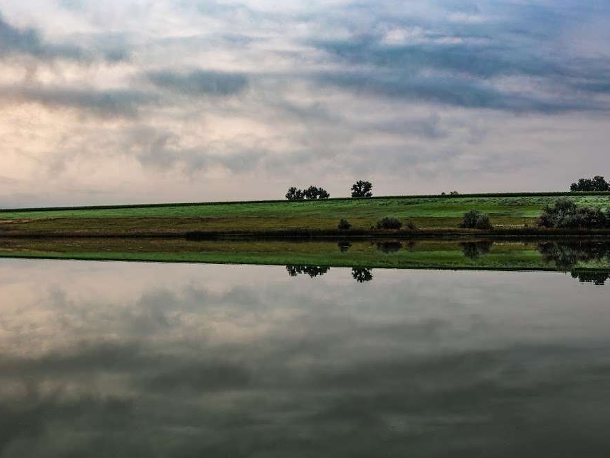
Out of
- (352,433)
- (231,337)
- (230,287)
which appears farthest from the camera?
(230,287)

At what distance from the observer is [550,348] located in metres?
13.0

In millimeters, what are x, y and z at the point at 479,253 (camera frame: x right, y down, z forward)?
(11951, 1700, 45389)

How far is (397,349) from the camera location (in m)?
12.8

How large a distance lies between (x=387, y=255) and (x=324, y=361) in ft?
104

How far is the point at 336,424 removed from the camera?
849 cm

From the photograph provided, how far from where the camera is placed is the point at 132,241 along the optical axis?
78.7m

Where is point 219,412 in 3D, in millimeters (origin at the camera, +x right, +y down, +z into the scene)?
(-1160, 2504, 8984)

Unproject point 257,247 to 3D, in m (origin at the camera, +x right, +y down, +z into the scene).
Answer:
(-4.24, 1.65, 58.90)

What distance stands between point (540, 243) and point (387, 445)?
57006 millimetres

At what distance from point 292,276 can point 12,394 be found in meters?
19.8

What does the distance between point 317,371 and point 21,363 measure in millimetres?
5635

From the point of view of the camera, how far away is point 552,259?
127ft

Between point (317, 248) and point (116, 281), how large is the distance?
28.6 m

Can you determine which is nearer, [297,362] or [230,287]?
[297,362]

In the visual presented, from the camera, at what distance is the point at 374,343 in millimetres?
13426

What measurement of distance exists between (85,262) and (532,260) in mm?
27496

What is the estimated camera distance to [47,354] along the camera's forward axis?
13096mm

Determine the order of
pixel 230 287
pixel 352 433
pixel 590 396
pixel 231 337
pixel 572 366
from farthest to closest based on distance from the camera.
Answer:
pixel 230 287 → pixel 231 337 → pixel 572 366 → pixel 590 396 → pixel 352 433

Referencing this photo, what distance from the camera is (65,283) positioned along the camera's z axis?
27612mm

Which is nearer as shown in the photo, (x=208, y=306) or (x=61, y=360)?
(x=61, y=360)

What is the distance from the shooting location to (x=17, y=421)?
8.87 m

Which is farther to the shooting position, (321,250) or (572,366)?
(321,250)
